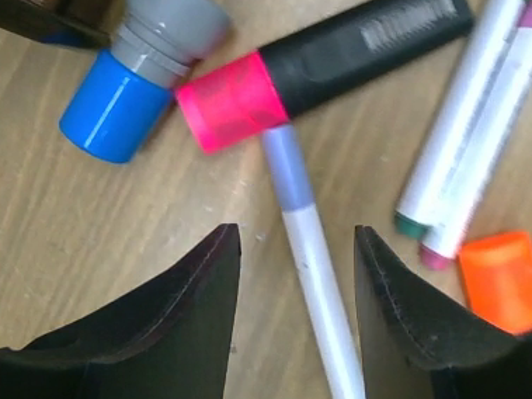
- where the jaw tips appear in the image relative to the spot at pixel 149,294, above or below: above
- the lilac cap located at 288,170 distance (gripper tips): 52mm
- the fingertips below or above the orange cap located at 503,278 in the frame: above
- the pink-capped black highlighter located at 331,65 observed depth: 187mm
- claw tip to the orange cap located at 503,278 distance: 87mm
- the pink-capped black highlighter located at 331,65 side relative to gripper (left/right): right
